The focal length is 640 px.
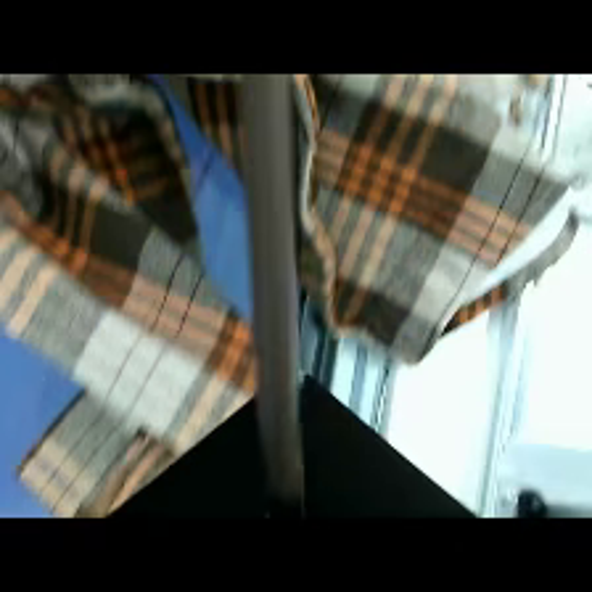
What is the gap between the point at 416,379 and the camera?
0.405 metres

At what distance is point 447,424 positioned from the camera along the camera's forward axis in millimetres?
411

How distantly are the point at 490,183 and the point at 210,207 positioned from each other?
159 millimetres

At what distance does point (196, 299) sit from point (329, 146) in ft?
0.432

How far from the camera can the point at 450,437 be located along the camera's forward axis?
0.412 meters

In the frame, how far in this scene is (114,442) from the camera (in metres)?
0.348

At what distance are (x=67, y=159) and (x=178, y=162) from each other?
0.203 ft

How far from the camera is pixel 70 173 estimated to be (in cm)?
32.2

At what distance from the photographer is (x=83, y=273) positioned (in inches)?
11.88

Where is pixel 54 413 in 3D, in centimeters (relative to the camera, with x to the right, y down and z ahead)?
(-12.2, 6.0, 35.0)

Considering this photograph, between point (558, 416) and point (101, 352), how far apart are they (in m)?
0.309

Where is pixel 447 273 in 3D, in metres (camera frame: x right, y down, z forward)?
(0.101, -0.019, 0.374)

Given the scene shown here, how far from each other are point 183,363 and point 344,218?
0.473 feet

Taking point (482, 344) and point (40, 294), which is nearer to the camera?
point (40, 294)

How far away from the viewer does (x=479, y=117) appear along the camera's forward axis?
1.140 feet

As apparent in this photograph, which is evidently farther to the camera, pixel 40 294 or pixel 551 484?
pixel 551 484

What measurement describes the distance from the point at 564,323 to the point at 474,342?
6.8cm

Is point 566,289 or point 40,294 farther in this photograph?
point 566,289

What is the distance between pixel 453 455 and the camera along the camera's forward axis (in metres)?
0.413

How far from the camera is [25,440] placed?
0.347 m

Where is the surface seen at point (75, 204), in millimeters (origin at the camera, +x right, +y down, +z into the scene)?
(-100, -50, 317)
